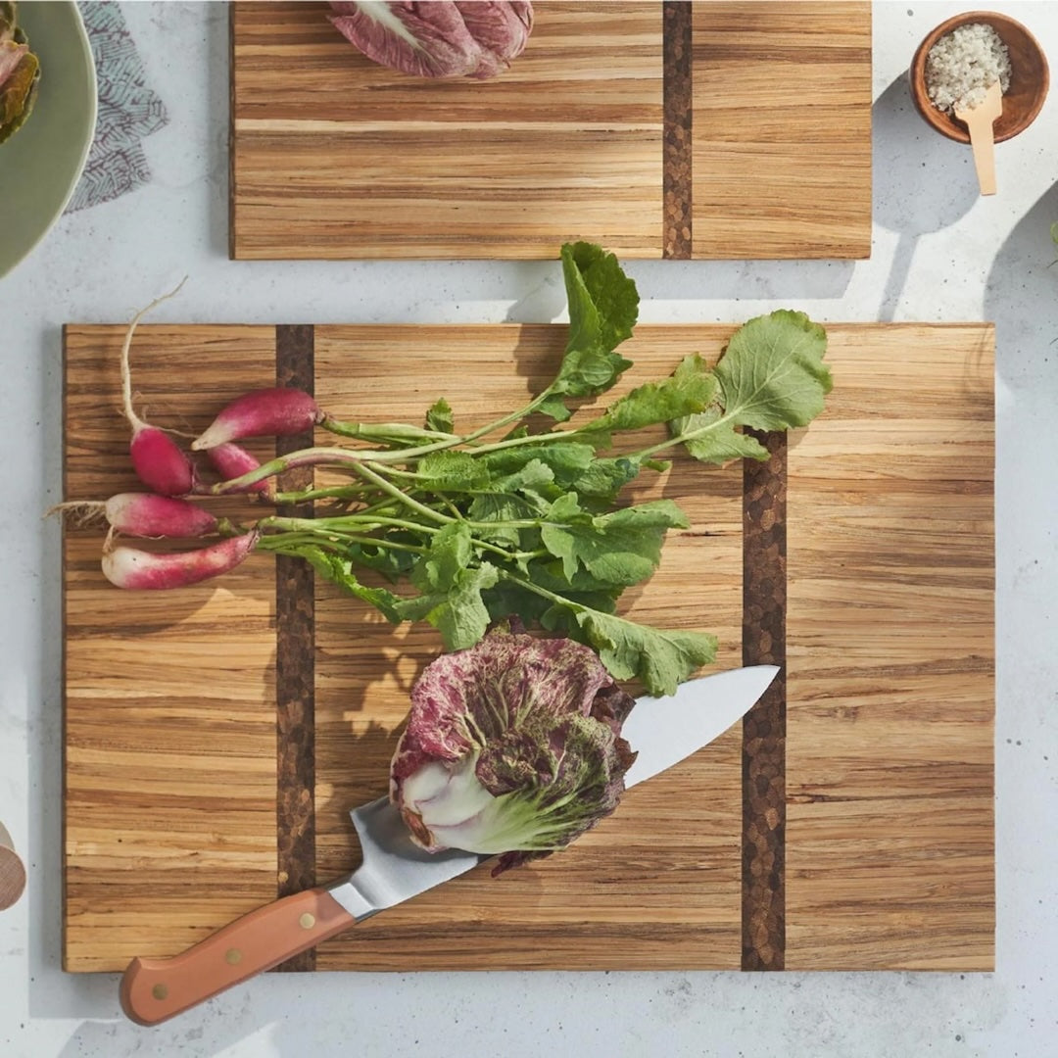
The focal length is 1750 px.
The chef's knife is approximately 4.7 cm in width.
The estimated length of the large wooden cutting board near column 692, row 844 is 44.8 cm.
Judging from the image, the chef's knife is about 34.6 cm long.
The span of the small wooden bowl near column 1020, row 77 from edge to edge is 6.6 cm.
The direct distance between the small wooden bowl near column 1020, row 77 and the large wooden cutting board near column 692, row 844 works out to 40.4 cm.
